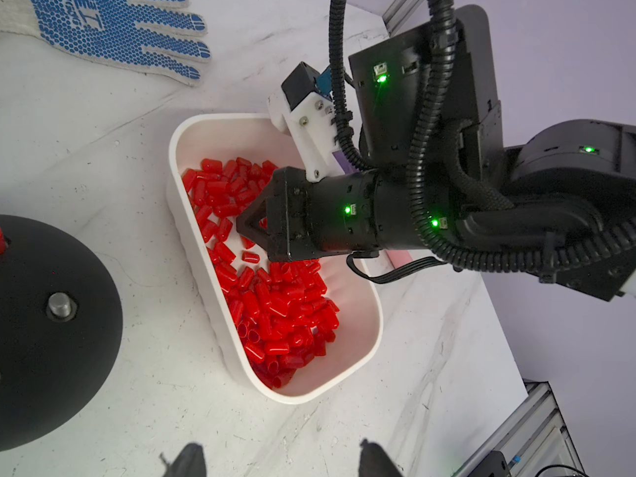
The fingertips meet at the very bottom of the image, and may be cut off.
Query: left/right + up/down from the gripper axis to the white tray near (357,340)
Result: right by 0.071 m / down by 0.123 m
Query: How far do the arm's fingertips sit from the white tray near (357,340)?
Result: ~0.256 m
